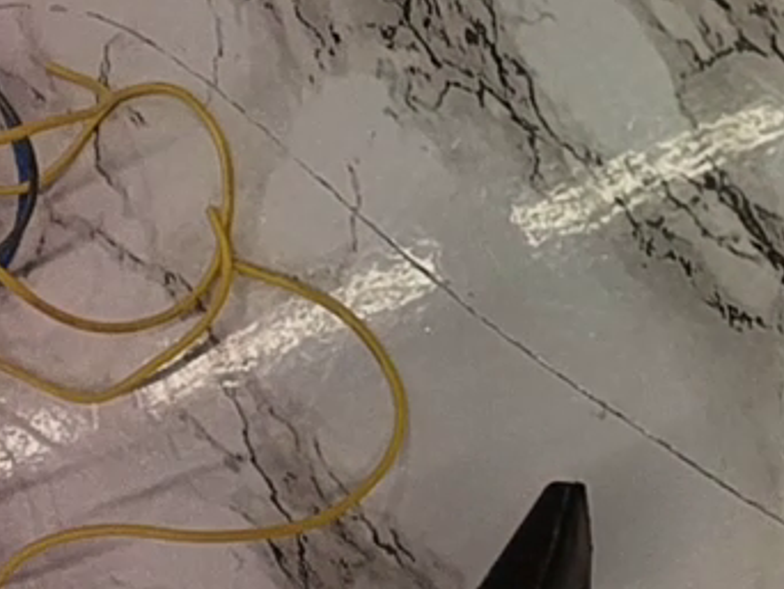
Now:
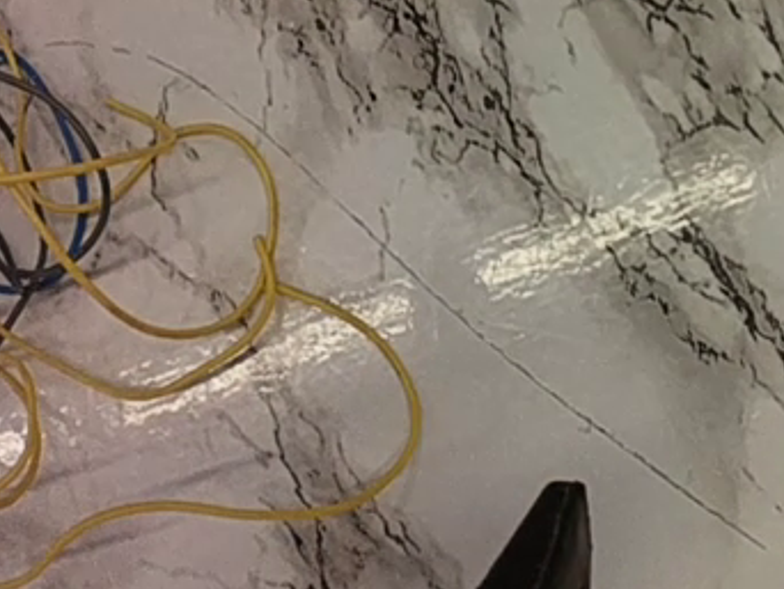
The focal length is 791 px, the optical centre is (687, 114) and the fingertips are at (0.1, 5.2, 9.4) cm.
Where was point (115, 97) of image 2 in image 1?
[55, 61]
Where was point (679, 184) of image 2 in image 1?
[699, 121]
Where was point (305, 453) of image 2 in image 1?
[279, 454]
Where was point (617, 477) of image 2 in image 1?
[638, 468]
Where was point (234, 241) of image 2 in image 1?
[187, 215]
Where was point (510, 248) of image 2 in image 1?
[502, 206]
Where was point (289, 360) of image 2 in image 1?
[255, 349]
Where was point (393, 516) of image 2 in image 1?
[382, 523]
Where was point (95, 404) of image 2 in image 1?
[48, 409]
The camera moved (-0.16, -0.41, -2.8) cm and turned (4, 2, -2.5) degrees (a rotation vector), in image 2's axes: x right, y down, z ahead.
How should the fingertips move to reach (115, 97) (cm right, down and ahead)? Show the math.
In image 1: (55, 61)
Lens distortion: too large to triangulate
Estimated depth ≈ 15.1 cm
Right of the camera ≈ -13.3 cm
Down from the camera ≈ -0.4 cm
From the fingertips = (right, down, depth) − fingertips = (-13.3, -0.4, 15.1) − (0.1, 5.2, 9.4) = (-13.4, -5.6, 5.7) cm
If I closed now, would that point be between the fingertips? no
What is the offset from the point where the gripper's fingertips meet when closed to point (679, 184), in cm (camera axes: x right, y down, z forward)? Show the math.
In image 1: (699, 121)
Lens distortion: small
Corrected for the turn = (699, 121) rotated by (-4, -2, 2.5) degrees = (670, 176)
Shift in x = 670 − 679 = -9 px, too small to triangulate
Estimated depth ≈ 18.7 cm
Right of the camera = (x − centre x) × depth ÷ focal length = (679 − 687) × 18.7 ÷ 791 = -0.2 cm
Down from the camera = (y − centre y) × depth ÷ focal length = (184 − 114) × 18.7 ÷ 791 = 1.7 cm
From the fingertips = (right, down, depth) − fingertips = (-0.2, 1.7, 18.7) − (0.1, 5.2, 9.4) = (-0.3, -3.5, 9.3) cm
If I closed now, would that point be between the fingertips? no
